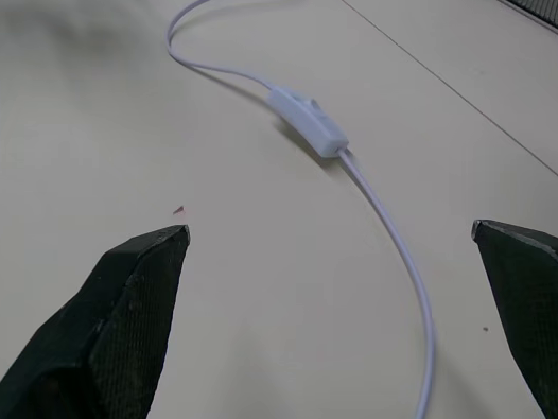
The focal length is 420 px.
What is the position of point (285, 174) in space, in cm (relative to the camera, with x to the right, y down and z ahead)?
(0.4, -2.1, 25.2)

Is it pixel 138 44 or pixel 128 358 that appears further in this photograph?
pixel 138 44

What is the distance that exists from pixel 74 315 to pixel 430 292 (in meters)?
0.173

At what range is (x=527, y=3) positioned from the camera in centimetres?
42.8

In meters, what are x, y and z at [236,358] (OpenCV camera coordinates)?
(-0.017, 0.059, 0.169)

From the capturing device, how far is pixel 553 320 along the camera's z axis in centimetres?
7.1

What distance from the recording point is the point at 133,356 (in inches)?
2.77

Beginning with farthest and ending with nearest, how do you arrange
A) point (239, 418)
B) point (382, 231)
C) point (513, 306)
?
point (382, 231) > point (239, 418) > point (513, 306)

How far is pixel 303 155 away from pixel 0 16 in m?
0.301

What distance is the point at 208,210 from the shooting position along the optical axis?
0.761ft

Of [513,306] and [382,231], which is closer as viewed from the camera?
[513,306]

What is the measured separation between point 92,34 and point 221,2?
4.73 inches

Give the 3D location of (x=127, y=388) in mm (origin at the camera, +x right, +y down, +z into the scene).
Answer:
(-24, 29, 68)

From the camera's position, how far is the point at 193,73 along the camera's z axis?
0.313 metres

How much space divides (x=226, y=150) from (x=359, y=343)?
0.142 m

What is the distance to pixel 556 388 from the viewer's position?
0.070 m

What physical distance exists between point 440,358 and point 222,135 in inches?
7.10

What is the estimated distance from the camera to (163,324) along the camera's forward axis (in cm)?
8.6

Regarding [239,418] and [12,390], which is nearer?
[12,390]

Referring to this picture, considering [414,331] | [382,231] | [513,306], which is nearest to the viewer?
[513,306]

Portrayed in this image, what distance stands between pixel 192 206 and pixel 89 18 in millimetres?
236

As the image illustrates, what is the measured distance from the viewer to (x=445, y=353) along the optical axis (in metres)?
0.179

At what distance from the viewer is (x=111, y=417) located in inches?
2.50
